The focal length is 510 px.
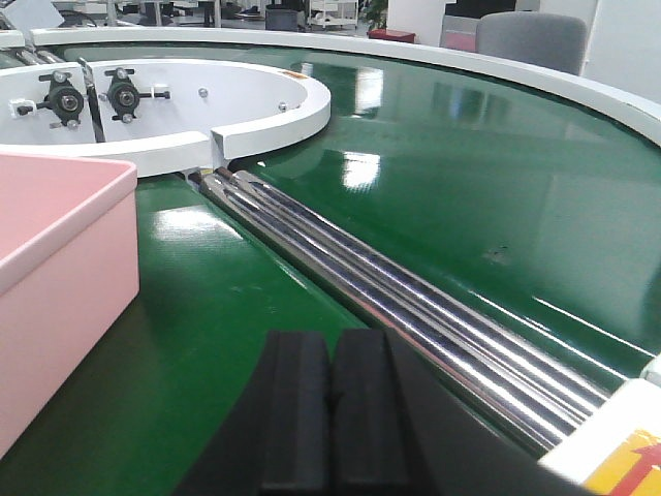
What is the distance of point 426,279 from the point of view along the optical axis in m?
0.43

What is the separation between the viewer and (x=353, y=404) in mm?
86

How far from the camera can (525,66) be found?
3.832 feet

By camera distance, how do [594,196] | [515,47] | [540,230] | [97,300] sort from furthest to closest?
1. [515,47]
2. [594,196]
3. [540,230]
4. [97,300]

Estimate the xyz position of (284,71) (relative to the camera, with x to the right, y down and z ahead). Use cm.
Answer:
(-8.8, -30.7, 98.6)

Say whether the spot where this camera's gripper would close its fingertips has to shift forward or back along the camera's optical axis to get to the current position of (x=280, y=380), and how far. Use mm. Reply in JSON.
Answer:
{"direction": "back", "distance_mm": 25}

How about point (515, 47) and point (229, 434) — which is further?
point (515, 47)

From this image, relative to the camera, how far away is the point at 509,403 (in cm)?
32.1

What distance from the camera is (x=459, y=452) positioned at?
7.4 cm

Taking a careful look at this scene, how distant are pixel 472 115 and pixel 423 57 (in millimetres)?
496

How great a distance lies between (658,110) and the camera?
85.5cm

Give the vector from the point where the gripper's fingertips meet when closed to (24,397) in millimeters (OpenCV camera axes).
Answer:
(-163, 59, 155)

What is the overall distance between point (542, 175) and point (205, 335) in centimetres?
49.4

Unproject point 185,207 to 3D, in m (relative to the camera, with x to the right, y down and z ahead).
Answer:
(-0.152, -0.025, 0.537)

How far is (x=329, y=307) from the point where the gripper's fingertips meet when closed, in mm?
271

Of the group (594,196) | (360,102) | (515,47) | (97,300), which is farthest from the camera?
(515,47)

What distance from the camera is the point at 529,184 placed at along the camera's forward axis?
63.2 cm

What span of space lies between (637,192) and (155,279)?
1.825 ft

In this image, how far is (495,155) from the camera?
0.72 metres

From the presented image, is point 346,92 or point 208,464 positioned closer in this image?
point 208,464

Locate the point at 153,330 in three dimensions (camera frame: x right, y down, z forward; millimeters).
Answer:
(-124, 70, 360)

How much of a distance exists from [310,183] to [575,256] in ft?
0.97

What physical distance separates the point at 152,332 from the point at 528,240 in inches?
13.99

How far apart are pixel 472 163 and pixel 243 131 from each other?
12.07 inches

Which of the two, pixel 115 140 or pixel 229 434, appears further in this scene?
pixel 115 140

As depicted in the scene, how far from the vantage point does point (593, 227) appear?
531 millimetres

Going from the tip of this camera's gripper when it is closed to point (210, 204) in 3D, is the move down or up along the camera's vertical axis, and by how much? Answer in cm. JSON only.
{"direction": "up", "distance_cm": 5.9}
